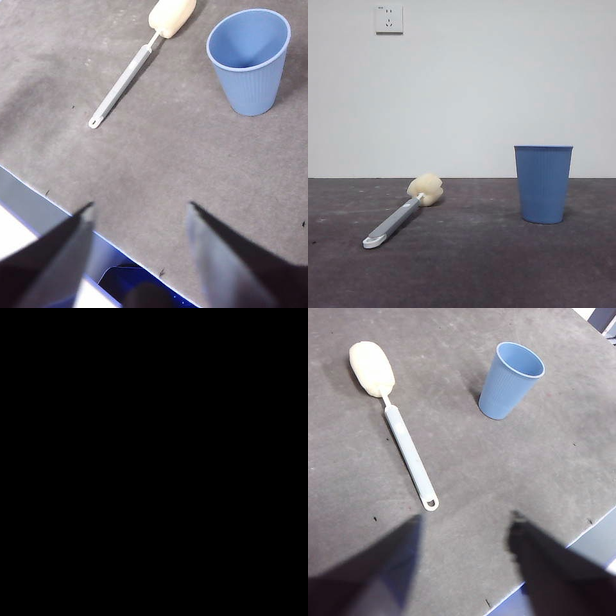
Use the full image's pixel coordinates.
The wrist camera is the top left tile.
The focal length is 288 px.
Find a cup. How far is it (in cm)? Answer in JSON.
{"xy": [251, 61], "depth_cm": 36.9}
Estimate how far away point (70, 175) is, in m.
0.449
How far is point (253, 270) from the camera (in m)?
0.077
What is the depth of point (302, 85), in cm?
36.8
